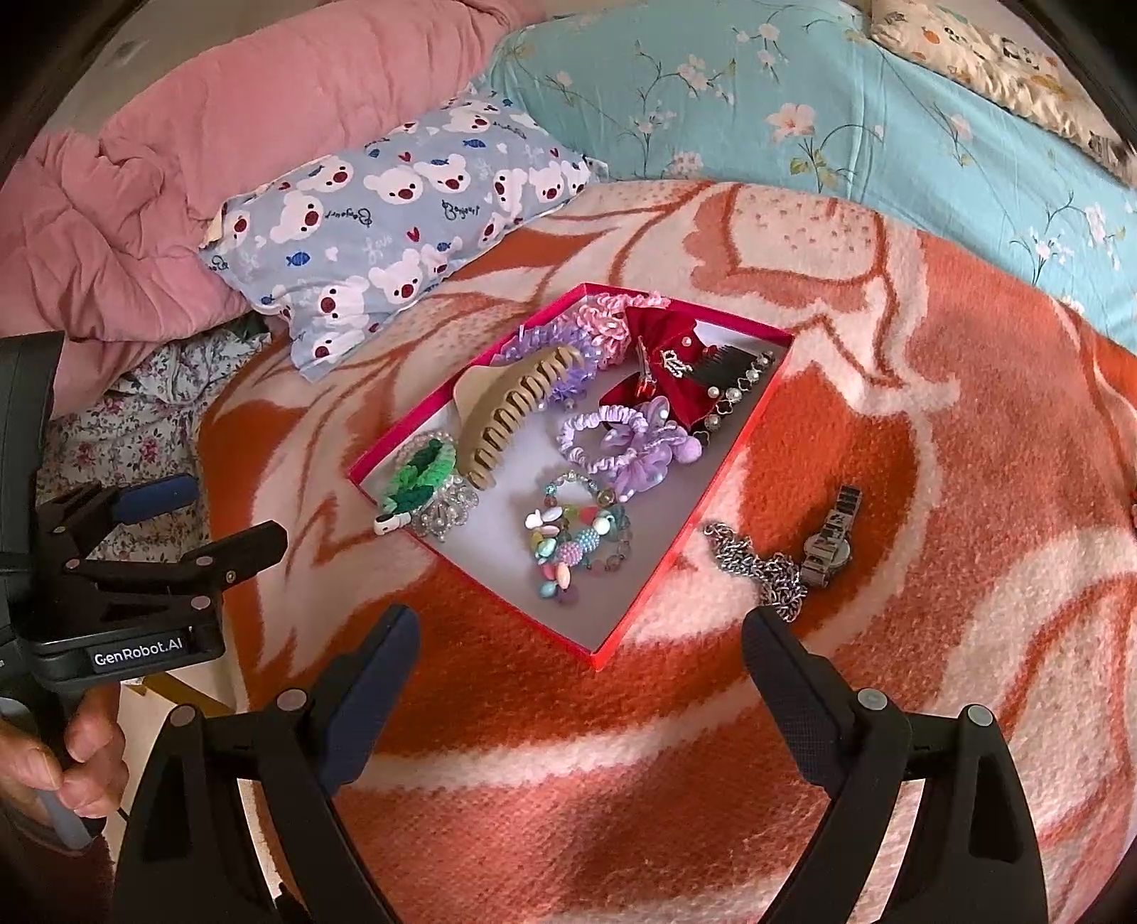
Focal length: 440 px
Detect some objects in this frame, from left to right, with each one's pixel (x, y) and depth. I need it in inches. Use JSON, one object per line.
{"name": "blue bear print pillow", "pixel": [338, 245], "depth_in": 15.8}
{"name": "colorful beaded bracelet", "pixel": [416, 482], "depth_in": 10.0}
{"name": "green hair tie", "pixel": [435, 473], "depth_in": 10.2}
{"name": "red shallow box", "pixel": [492, 550], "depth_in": 9.9}
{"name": "beige hair claw clip", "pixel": [492, 403], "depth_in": 11.3}
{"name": "purple hair scrunchie", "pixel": [561, 330], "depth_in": 12.5}
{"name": "colorful beaded bracelet", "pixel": [564, 539], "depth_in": 9.5}
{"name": "pink hair scrunchie", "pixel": [602, 316], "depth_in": 13.6}
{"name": "purple hair scrunchie", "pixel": [648, 453], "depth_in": 9.8}
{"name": "dark red hair bow", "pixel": [665, 344], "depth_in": 11.8}
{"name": "silver metal chain", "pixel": [777, 576], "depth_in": 8.8}

